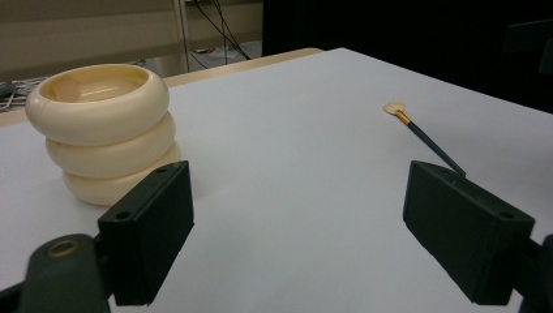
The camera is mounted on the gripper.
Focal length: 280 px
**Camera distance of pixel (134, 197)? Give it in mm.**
75 millimetres

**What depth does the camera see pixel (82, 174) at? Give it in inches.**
8.7 inches

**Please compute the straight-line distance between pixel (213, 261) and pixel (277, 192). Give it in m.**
0.090 metres

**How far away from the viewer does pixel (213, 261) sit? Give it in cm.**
21.1 centimetres

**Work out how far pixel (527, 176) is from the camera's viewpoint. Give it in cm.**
31.1 centimetres

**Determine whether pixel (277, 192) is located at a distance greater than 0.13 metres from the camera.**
yes

